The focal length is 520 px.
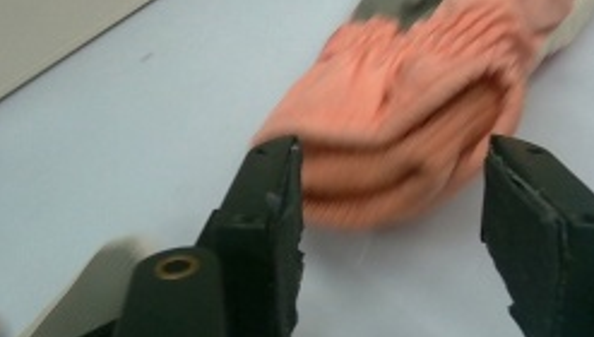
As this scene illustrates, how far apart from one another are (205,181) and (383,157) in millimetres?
94

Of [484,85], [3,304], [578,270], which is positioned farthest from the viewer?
[3,304]

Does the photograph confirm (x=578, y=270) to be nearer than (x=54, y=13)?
Yes

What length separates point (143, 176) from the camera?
9.29 inches

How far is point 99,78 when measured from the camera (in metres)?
0.275

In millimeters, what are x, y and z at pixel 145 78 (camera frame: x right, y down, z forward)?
(-75, -45, 269)

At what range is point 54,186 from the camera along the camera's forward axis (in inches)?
9.58

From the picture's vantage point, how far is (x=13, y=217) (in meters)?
0.239

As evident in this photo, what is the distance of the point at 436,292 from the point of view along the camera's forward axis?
182 millimetres

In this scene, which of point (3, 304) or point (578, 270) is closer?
point (578, 270)

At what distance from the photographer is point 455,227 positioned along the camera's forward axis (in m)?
0.193

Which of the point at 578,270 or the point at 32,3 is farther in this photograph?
the point at 32,3

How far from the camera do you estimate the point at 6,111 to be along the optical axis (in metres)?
0.276

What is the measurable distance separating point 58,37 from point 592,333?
0.914 feet

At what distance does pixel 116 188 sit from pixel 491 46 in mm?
165

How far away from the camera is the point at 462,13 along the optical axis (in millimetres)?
171

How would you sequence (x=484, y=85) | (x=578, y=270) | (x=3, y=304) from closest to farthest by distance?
(x=578, y=270), (x=484, y=85), (x=3, y=304)

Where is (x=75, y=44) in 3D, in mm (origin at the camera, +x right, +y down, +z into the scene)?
(-116, -66, 287)

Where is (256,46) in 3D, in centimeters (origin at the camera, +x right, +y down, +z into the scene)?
(-2.0, -6.2, 26.6)

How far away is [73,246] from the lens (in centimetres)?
22.5

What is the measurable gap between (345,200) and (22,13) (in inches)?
7.56

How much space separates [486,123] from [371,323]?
7.9 cm
